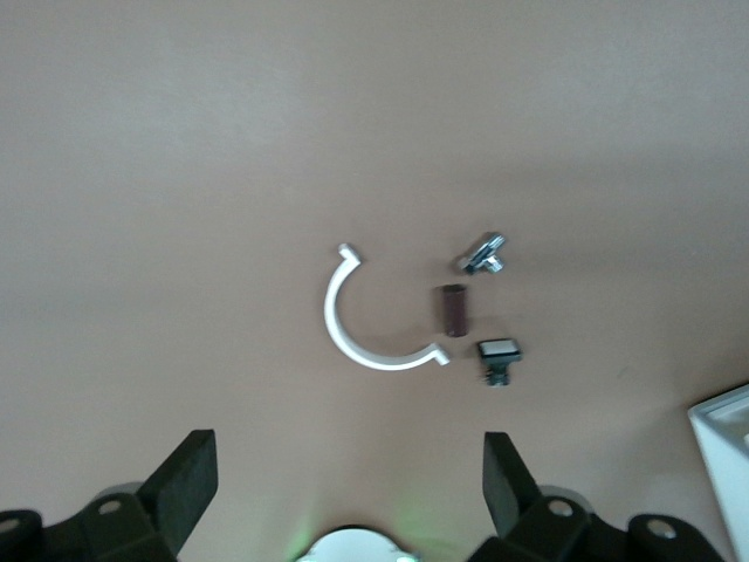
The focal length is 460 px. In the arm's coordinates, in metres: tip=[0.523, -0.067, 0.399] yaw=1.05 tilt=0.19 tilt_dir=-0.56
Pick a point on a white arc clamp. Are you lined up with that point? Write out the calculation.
White arc clamp: pixel (365, 357)
Spot straight below the gripper: (371, 244)
Offset right in the picture ≈ -0.011 m
Offset up in the picture ≈ -0.144 m
Picture right, in the arm's axes = (cos(yaw), sin(yaw)) = (cos(1.05), sin(1.05)) = (0.498, 0.867)
Picture up, in the arm's axes = (-sin(yaw), cos(yaw)) = (-0.867, 0.498)
Move = offset right × picture right + offset up × picture up = -0.011 × (0.498, 0.867) + (-0.144) × (-0.867, 0.498) = (0.119, -0.081) m
New position = tip + move = (0.523, -0.067) + (0.119, -0.081) = (0.642, -0.148) m
Length of the move = √(0.119² + (-0.081)²) = 0.144 m
Lined up (within 0.02 m)? 0.144 ≥ 0.02, so no
